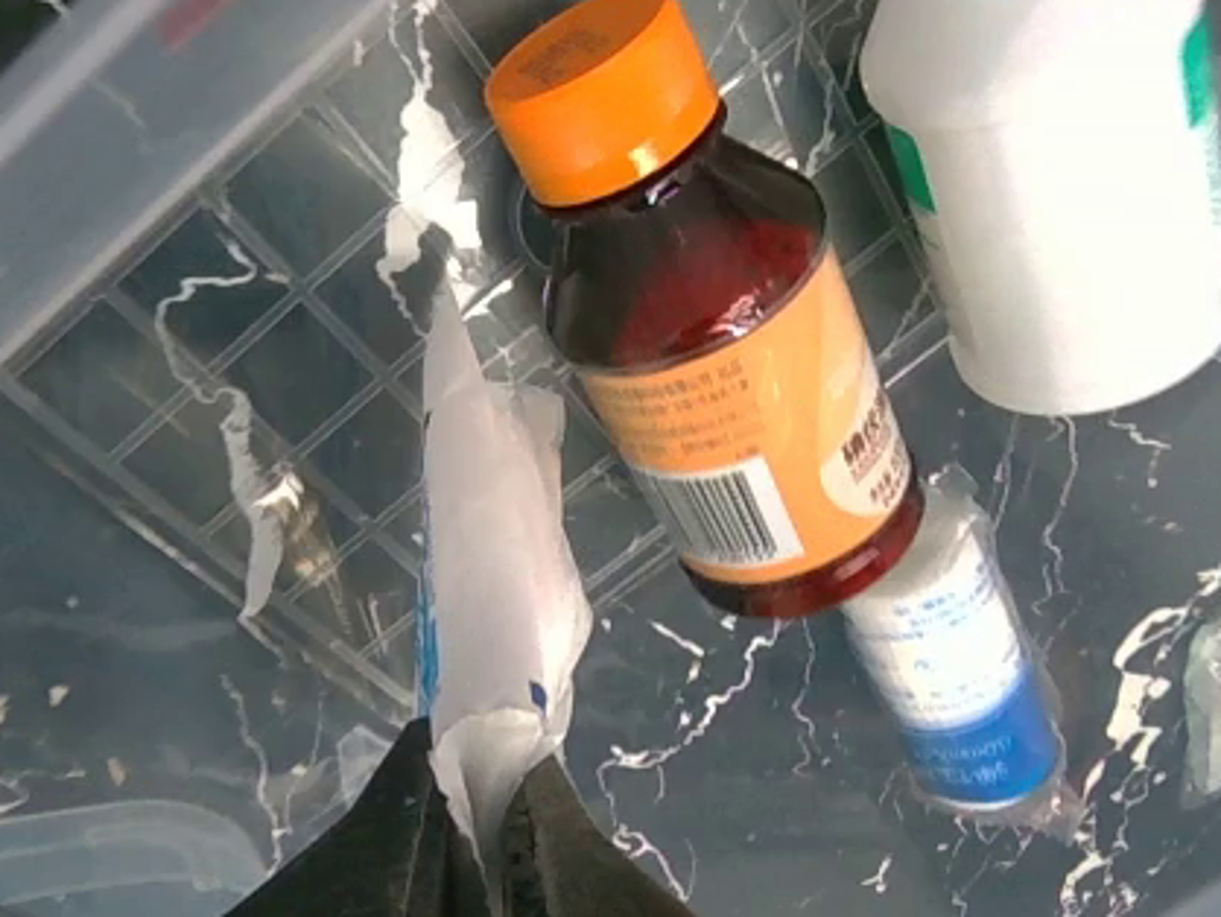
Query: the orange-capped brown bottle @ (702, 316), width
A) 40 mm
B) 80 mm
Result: A) 40 mm
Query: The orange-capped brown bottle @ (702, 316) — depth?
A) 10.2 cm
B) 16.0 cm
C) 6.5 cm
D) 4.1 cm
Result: B) 16.0 cm
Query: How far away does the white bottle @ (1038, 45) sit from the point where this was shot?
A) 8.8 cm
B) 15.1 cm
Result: B) 15.1 cm
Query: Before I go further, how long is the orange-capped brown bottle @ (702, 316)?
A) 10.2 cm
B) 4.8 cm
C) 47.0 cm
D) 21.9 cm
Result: A) 10.2 cm
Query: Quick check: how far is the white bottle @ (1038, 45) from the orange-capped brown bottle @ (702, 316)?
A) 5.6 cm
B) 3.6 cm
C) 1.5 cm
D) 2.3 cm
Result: A) 5.6 cm
